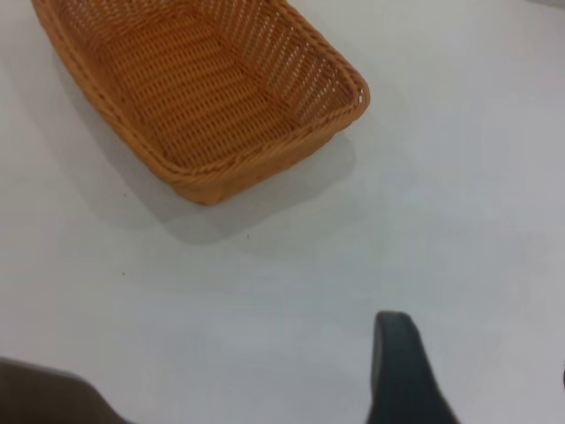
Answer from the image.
**checking depth order, the point at 487,22 or the point at 373,233 nearer the camera? Answer in JSON.**
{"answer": "point at 373,233"}

**Say whether the point at 13,389 sits closer to the lens than the point at 327,61 does. Answer in JSON.**
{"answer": true}

**How far apart are the point at 13,389 and the point at 373,233 in real space, point to point, in m? Answer in JSON.**
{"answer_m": 0.316}

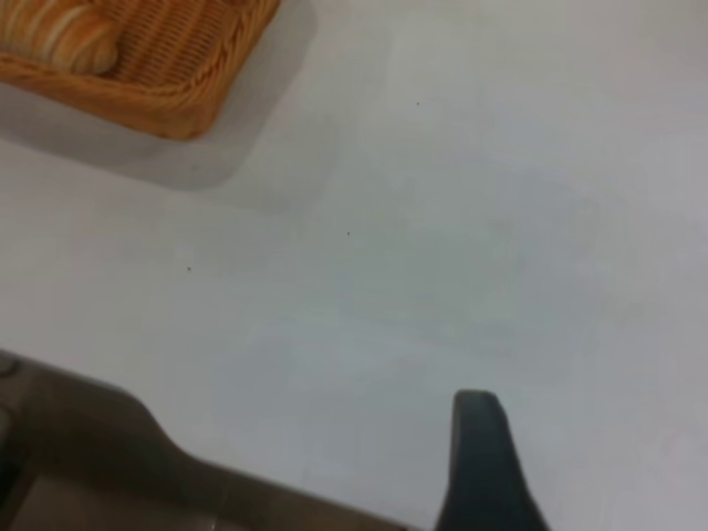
**checking depth order, the point at 513,200 or the point at 207,418 nearer the camera? Answer in JSON.**
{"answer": "point at 207,418"}

**Say whether the point at 121,414 sits closer to the lens than the point at 39,133 does. Answer in JSON.**
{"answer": true}

**How far apart are the point at 69,167 and the point at 513,200 in real space, point to point, in m? Answer in JSON.**
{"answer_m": 0.311}

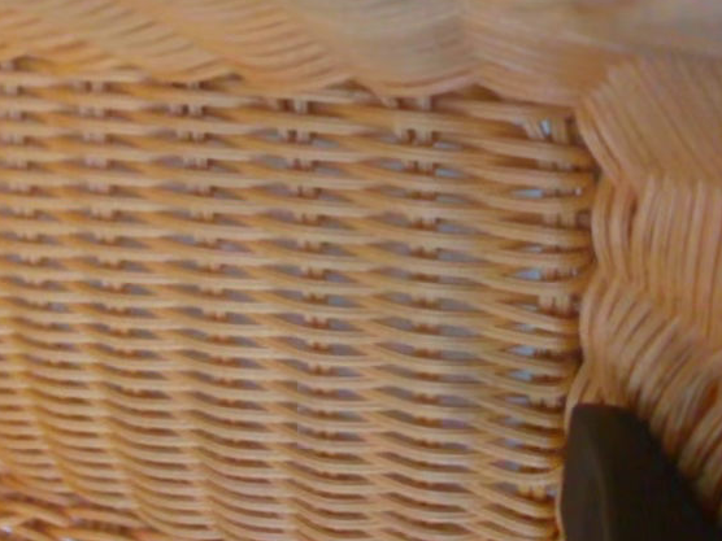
**How far apart are the point at 575,424 and the point at 665,470 in real space, point to point, in m? Answer in JSON.**
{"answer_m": 0.017}

